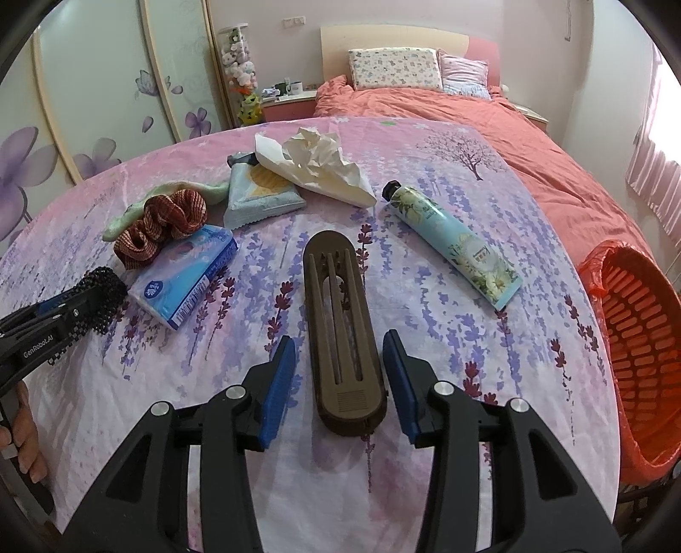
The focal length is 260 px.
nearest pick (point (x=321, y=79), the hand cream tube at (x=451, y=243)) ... The hand cream tube at (x=451, y=243).
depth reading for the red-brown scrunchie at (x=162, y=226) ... 5.9 inches.
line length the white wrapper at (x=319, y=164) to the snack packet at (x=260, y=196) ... 2.1 inches.
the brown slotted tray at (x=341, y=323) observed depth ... 4.5 inches.
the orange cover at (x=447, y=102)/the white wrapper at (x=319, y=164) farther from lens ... The orange cover.
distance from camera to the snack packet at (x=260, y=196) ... 7.6 inches.
